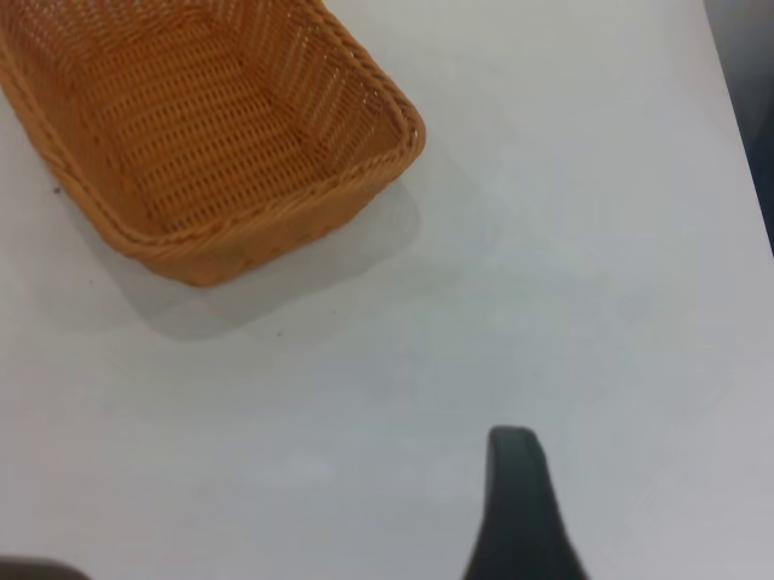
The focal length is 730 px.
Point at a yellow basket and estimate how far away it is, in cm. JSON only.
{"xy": [206, 134], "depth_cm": 54.1}
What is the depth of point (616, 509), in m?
0.436
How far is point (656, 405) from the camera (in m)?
0.472
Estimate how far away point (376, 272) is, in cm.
50.6
